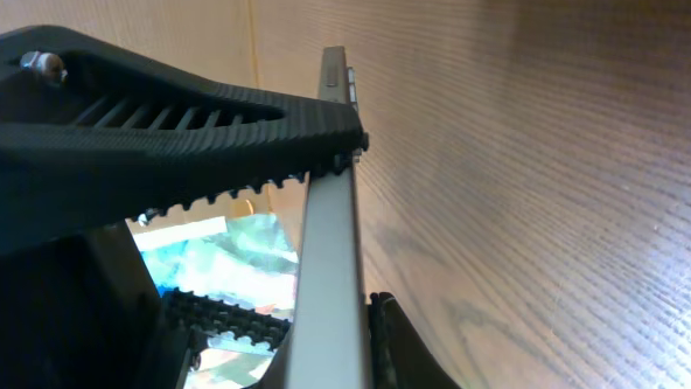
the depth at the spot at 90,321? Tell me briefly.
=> 10.7 cm or so.
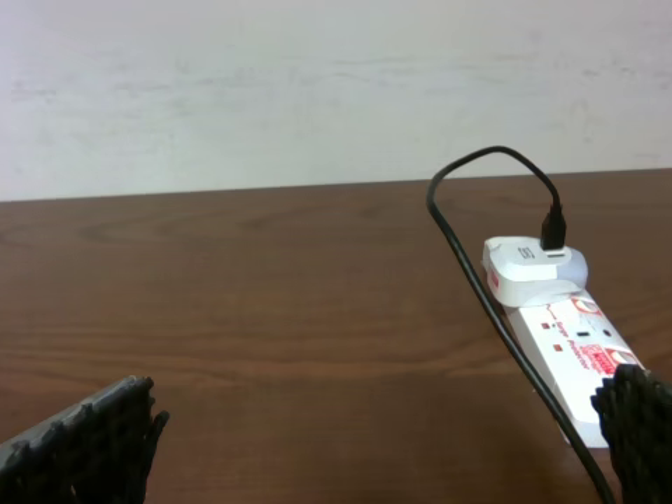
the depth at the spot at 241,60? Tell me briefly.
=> 54.0 cm or so.
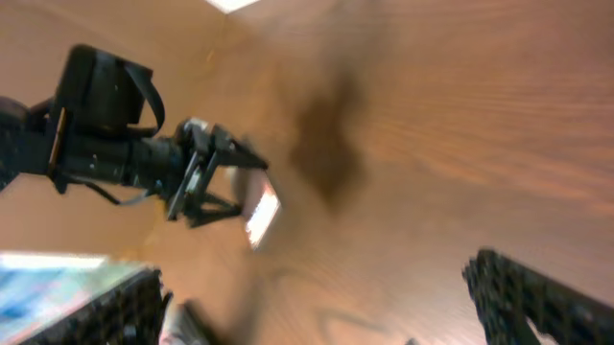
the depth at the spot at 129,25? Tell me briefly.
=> 78.1 cm or so.
